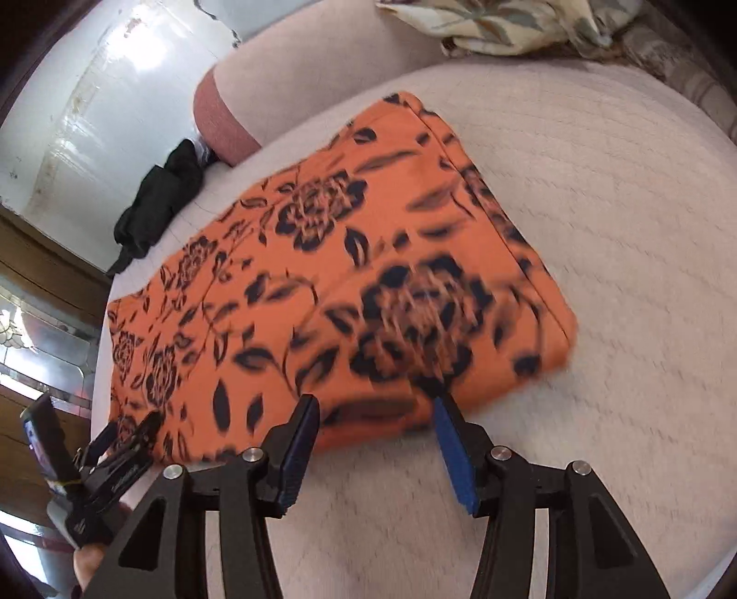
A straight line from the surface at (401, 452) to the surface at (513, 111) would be 306 millimetres long.
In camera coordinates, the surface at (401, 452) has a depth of 131 millimetres.
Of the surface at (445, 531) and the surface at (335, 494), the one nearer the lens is the surface at (445, 531).
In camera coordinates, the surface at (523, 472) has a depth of 64 millimetres.
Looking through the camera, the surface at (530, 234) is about 149 millimetres away.
